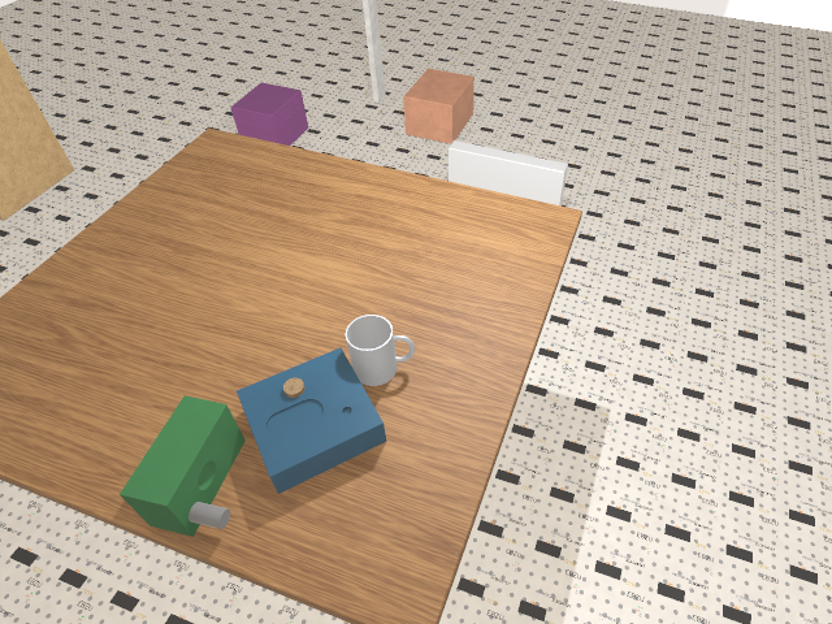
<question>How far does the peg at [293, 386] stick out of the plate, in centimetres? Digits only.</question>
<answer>1.0</answer>
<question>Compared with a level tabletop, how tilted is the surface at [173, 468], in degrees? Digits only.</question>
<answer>0</answer>
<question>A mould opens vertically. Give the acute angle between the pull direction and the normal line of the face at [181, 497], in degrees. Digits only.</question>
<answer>89</answer>
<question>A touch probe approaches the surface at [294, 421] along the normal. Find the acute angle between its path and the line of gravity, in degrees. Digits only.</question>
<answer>1</answer>
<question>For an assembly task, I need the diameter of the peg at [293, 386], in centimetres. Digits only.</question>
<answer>3.5</answer>
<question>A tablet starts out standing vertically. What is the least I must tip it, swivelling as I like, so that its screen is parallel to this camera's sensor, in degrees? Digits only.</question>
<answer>48</answer>
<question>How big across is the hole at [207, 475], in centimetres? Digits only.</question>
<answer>4.5</answer>
